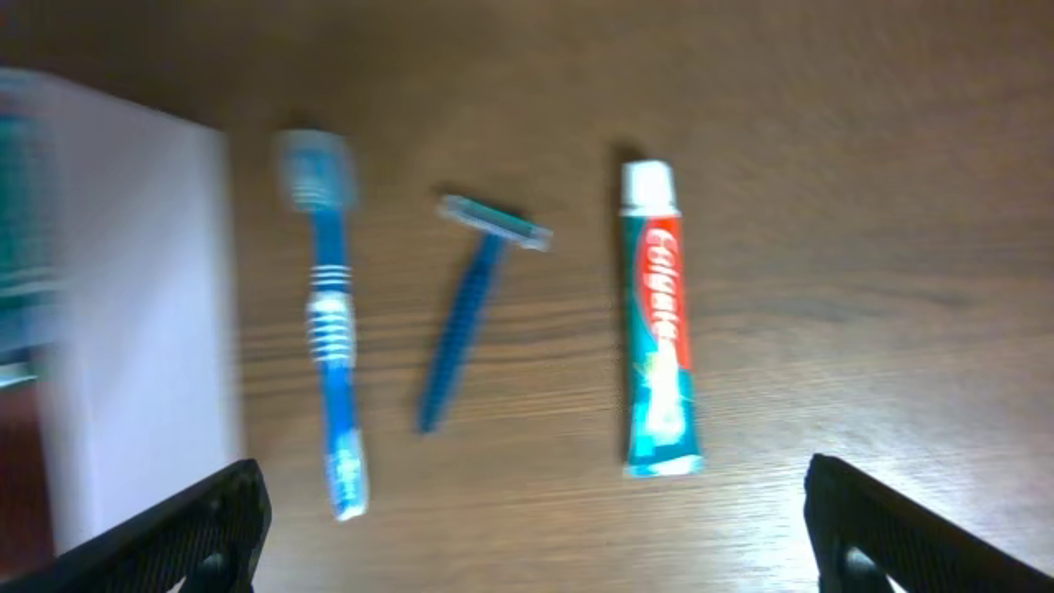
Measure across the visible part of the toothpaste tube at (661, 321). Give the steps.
Physical size ≈ 14.7 cm
Edges: (658, 162), (664, 474)
Size in the image = √((664 - 658)² + (474 - 162)²) = 312 px
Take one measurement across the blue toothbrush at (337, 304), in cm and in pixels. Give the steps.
Physical size ≈ 19.2 cm
Edges: (312, 131), (366, 506)
Size in the image = √((366 - 312)² + (506 - 131)²) = 379 px
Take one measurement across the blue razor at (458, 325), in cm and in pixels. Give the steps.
Physical size ≈ 11.7 cm
Edges: (420, 429), (500, 211)
Size in the image = √((500 - 420)² + (429 - 211)²) = 232 px
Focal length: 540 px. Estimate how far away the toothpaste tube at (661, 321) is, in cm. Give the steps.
Depth = focal length · physical size / size in the image = 540 · 14.7 / 312 = 25.4 cm
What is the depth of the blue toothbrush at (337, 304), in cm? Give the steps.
Depth = focal length · physical size / size in the image = 540 · 19.2 / 379 = 27.4 cm
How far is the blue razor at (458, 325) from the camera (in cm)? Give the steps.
Depth = focal length · physical size / size in the image = 540 · 11.7 / 232 = 27.2 cm
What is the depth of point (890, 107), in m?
0.239
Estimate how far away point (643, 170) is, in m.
0.235
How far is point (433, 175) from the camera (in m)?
0.260
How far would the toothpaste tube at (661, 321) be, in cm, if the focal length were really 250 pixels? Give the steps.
Depth = focal length · physical size / size in the image = 250 · 14.7 / 312 = 11.8 cm
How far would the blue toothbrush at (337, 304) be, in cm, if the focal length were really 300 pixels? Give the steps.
Depth = focal length · physical size / size in the image = 300 · 19.2 / 379 = 15.2 cm
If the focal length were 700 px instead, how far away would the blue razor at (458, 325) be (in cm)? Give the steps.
Depth = focal length · physical size / size in the image = 700 · 11.7 / 232 = 35.3 cm
